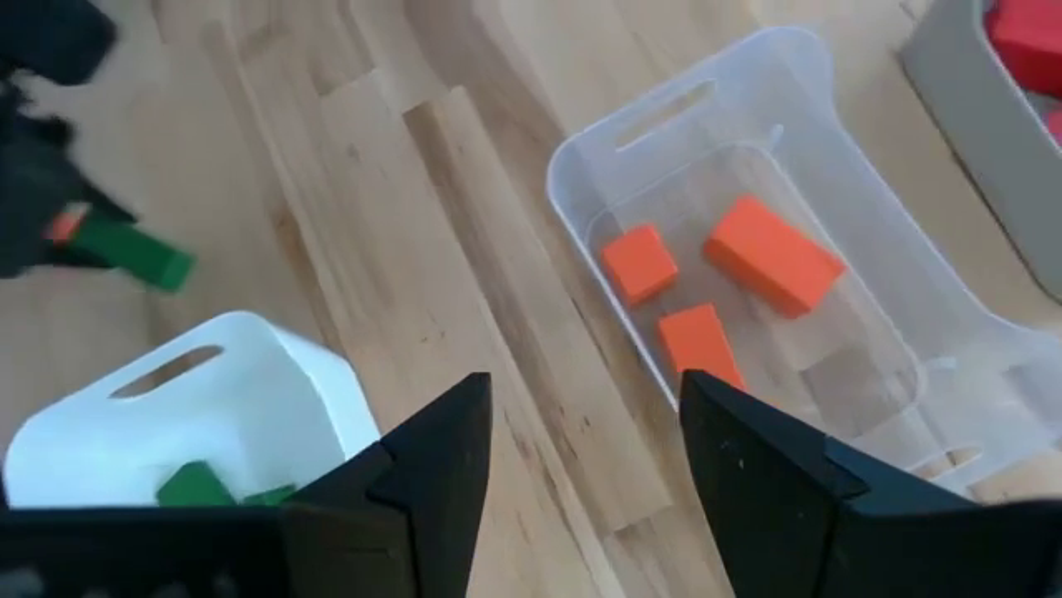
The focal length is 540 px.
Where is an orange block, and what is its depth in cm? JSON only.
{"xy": [765, 254], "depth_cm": 26.6}
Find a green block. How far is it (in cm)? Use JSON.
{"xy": [153, 259], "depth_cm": 28.9}
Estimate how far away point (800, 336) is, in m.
0.290
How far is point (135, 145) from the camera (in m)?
0.367
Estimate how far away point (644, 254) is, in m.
0.273
